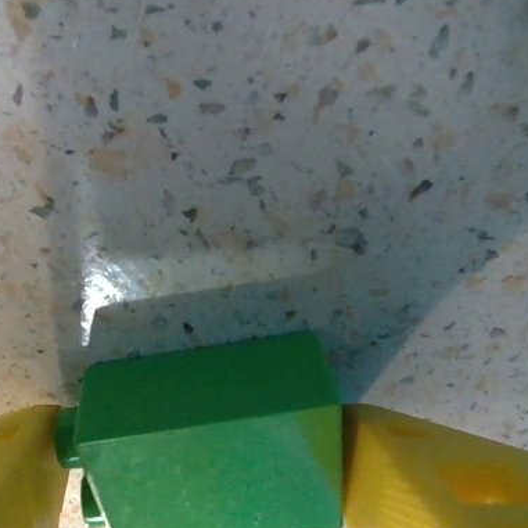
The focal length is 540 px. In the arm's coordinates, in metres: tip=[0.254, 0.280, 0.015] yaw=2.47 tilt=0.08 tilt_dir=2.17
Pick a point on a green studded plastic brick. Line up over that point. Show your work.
Green studded plastic brick: pixel (208, 446)
Going straight down, the gripper lands at: (201, 431)
Gap right in the image ≈ 0.000 m
Gap up in the image ≈ 0.009 m, after correcting for the viewing angle (in raw pixels, the point is below the landing spot)
Image right, in the arm's axes = (cos(yaw), sin(yaw)) = (cos(2.47), sin(2.47)) = (-0.783, 0.622)
Image up, in the arm's axes = (-sin(yaw), cos(yaw)) = (-0.622, -0.783)
Move = gap right · image right + gap up · image up = 0.000 · (-0.783, 0.622) + 0.009 · (-0.622, -0.783) = (-0.006, -0.007) m
Target = tip + move = (0.254, 0.280) + (-0.006, -0.007) = (0.248, 0.273) m
Length of the move = √((-0.006)² + (-0.007)²) = 0.009 m
Lined up before moving (within 0.02 m)? 0.009 < 0.02, so yes
